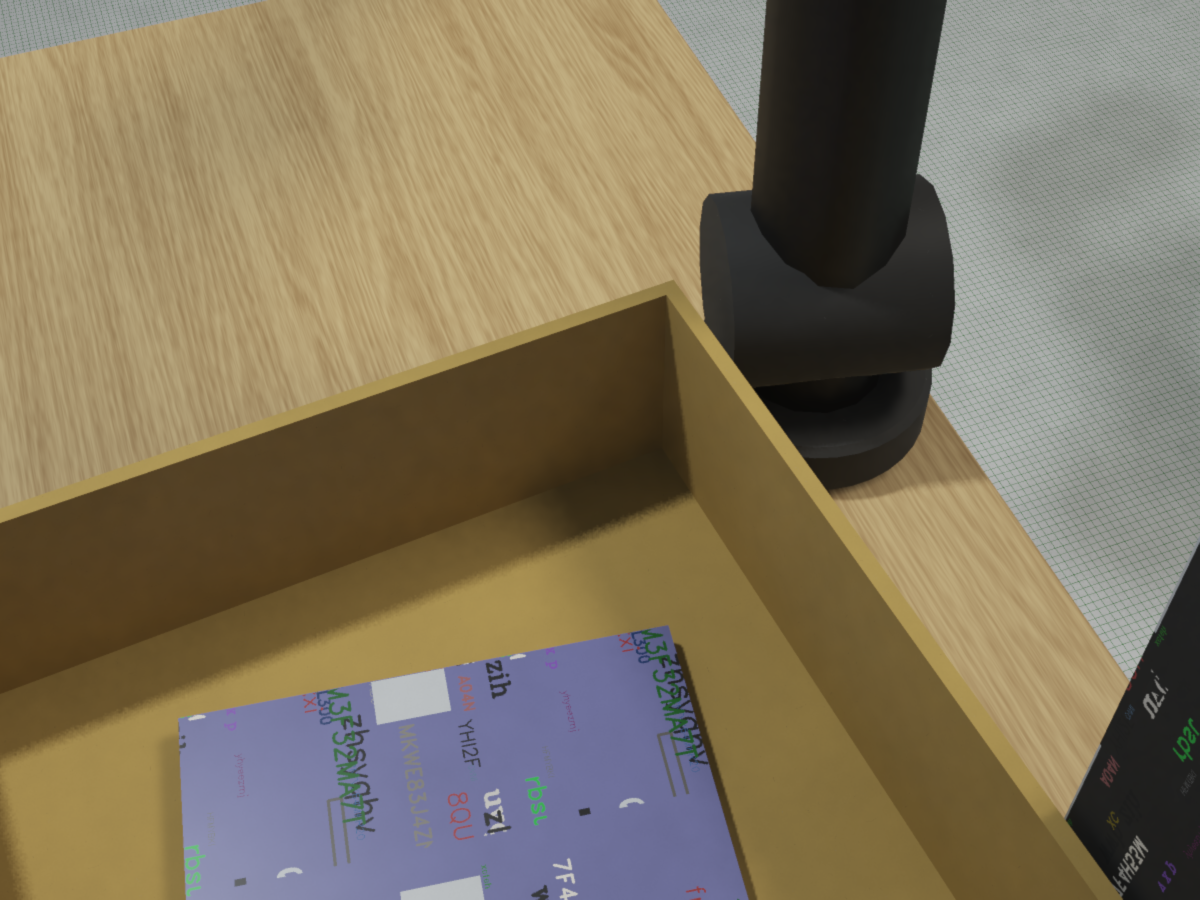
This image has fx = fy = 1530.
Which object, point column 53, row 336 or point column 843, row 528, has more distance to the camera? point column 53, row 336
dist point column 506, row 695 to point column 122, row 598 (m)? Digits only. 0.191
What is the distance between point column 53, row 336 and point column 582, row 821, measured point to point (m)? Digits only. 0.452
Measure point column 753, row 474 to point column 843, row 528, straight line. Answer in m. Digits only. 0.077
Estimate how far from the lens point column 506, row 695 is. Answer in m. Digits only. 0.723
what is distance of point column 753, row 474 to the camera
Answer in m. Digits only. 0.723
